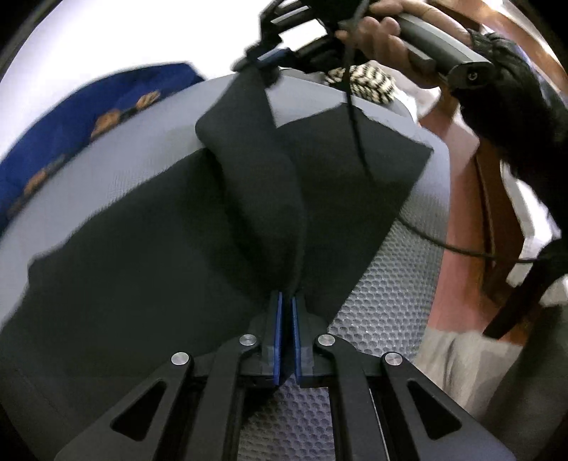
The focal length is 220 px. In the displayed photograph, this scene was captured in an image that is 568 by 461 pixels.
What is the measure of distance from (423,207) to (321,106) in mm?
259

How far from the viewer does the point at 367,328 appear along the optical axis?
130 mm

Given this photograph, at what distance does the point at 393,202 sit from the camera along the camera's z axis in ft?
0.66

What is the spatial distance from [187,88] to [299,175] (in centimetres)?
43.0

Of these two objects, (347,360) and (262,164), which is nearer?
(347,360)

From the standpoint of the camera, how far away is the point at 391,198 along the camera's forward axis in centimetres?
20.4

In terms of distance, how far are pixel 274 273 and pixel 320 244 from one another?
0.04 metres

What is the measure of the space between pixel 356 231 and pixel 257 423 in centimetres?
15.8

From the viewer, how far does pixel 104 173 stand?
204 mm

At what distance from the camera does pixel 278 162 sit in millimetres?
173

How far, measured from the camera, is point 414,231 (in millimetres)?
182

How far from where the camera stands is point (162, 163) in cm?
21.3

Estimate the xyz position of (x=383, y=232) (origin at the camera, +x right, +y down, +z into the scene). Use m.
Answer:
(0.086, -0.007, 0.177)

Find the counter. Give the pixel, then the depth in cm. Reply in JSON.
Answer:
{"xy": [386, 283], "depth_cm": 15.0}

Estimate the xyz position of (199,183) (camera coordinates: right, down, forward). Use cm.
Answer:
(-7.5, -5.0, 18.0)

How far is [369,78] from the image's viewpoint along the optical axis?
0.53 m

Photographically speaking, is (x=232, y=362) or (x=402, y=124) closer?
(x=232, y=362)

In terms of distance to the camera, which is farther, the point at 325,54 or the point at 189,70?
the point at 189,70
